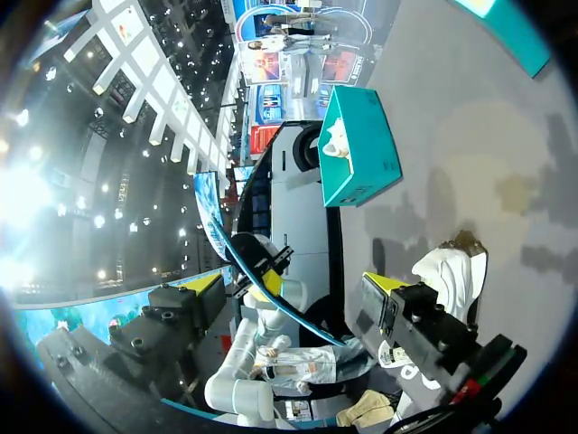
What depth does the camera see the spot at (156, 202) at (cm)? 499.9 centimetres
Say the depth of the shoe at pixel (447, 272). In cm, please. 18.5 centimetres
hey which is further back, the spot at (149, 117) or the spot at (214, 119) the spot at (214, 119)
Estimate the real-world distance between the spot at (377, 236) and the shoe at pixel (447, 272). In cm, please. 41.2 centimetres
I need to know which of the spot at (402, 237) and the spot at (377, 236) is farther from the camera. the spot at (377, 236)
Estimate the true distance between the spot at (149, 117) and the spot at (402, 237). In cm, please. 686.9 centimetres
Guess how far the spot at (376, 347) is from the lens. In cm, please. 51.0 centimetres
